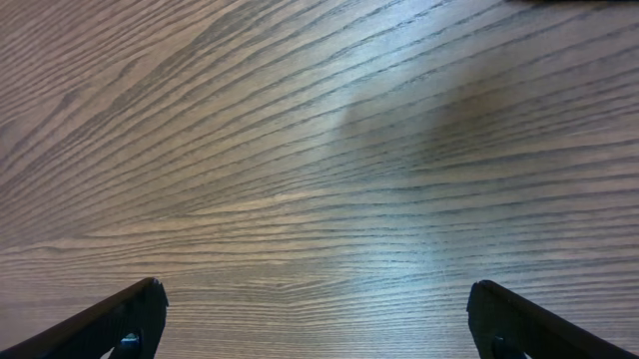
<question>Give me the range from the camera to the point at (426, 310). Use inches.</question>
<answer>8.8 inches</answer>
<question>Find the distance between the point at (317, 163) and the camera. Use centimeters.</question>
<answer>21.0 centimeters</answer>
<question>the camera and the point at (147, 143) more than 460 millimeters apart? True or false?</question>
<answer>false</answer>
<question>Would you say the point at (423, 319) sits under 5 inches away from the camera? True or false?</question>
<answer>false</answer>
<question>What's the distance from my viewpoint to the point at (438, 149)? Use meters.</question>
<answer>0.183 meters</answer>
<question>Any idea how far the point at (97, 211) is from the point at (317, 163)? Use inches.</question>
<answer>8.9 inches</answer>
